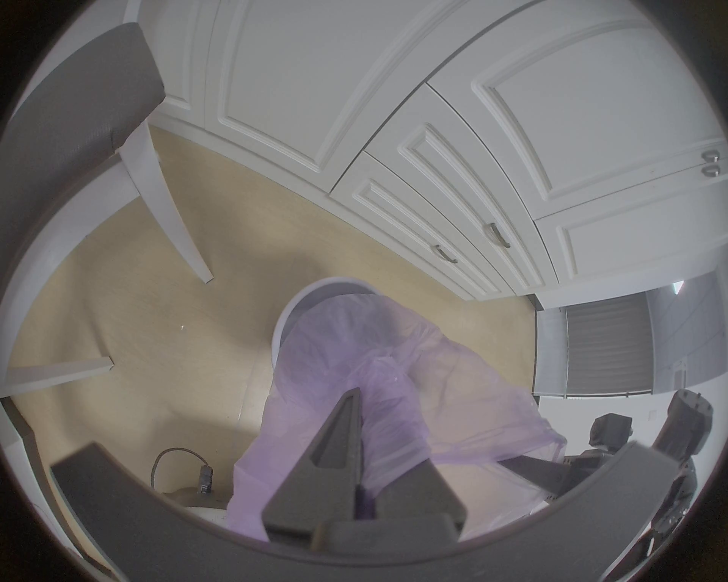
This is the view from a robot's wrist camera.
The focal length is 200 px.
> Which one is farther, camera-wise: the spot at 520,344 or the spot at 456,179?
Looking at the spot at 520,344 and the spot at 456,179, the one further back is the spot at 520,344.
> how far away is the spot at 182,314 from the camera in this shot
The spot at 182,314 sits 34.4 cm from the camera.
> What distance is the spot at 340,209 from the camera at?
The spot at 340,209 appears at a camera distance of 56.5 cm.
